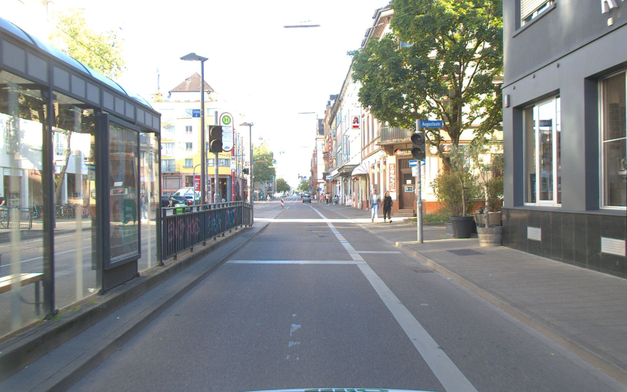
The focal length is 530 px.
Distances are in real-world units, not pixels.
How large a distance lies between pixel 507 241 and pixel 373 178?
26.4m

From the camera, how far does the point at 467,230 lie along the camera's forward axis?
17.0 m

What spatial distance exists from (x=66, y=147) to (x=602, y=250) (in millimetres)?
45489

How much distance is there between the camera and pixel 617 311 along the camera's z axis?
6261mm

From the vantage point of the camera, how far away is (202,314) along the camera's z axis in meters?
6.65

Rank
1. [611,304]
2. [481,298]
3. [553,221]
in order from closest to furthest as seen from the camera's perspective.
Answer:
1. [611,304]
2. [481,298]
3. [553,221]

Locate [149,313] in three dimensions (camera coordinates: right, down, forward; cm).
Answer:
(-202, 137, 628)

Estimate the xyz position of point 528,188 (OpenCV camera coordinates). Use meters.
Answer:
(5.22, -0.09, 13.09)

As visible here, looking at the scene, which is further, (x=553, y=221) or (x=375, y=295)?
(x=553, y=221)

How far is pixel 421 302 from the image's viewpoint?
735 cm

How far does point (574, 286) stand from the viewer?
790 centimetres

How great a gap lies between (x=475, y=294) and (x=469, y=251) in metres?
4.47

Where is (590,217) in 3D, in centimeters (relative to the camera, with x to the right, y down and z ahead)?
(498, 42, 966)

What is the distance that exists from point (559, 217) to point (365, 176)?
32842 mm

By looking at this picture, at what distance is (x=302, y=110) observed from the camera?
48.1 meters

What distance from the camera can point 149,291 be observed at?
24.6 feet

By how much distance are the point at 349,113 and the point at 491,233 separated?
44.8 m

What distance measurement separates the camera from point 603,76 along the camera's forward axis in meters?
9.73

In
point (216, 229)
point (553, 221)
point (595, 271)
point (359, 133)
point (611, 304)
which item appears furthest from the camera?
point (359, 133)

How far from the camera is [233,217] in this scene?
17.6 meters

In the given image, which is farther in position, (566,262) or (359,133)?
(359,133)

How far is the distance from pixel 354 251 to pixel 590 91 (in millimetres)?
6610

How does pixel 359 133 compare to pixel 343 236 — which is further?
pixel 359 133
